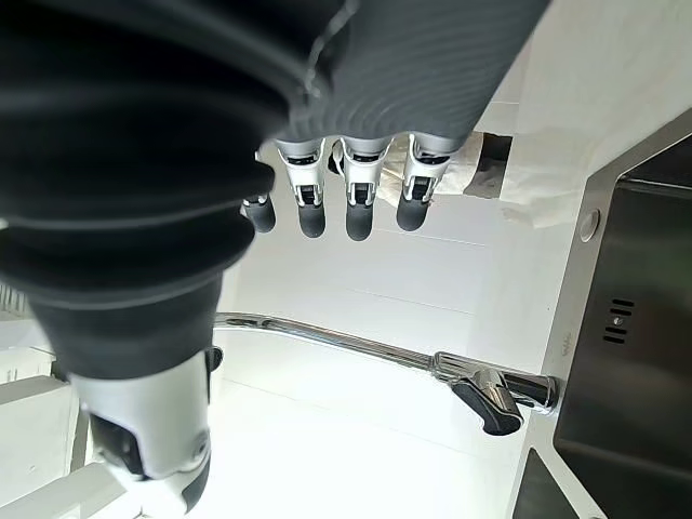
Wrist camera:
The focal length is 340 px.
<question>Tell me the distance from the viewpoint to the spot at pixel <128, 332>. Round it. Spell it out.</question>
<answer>Five centimetres.</answer>
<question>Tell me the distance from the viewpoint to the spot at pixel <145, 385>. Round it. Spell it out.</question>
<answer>Six centimetres.</answer>
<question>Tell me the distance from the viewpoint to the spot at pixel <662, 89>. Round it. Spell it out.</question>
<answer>Thirty-one centimetres.</answer>
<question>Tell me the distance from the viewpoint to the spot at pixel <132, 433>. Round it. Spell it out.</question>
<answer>Six centimetres.</answer>
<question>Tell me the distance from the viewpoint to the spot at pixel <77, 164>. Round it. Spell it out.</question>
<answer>Four centimetres.</answer>
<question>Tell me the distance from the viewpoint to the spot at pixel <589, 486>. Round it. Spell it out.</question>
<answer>Thirty-three centimetres.</answer>
